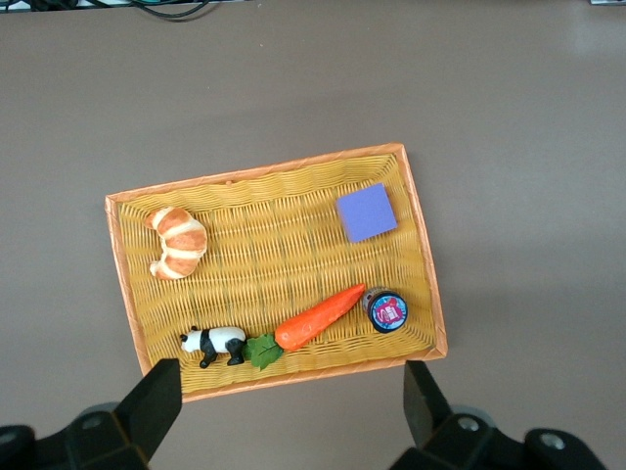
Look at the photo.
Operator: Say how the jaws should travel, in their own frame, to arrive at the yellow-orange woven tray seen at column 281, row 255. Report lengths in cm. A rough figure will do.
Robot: 4 cm left, 1 cm up, 38 cm forward
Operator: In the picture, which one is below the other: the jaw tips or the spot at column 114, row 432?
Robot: The spot at column 114, row 432
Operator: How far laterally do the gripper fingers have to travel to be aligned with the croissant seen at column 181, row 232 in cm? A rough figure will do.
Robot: 17 cm left
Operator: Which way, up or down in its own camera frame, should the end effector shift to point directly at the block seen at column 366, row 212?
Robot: Up
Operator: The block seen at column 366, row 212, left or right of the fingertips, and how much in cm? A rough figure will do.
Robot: 7 cm right
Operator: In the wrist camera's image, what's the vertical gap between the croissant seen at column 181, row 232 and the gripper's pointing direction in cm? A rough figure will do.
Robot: 4 cm up
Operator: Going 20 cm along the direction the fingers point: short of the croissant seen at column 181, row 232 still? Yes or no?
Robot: Yes
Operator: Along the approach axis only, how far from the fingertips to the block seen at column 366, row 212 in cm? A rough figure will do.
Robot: About 33 cm
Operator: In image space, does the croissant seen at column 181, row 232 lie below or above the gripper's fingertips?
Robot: Above
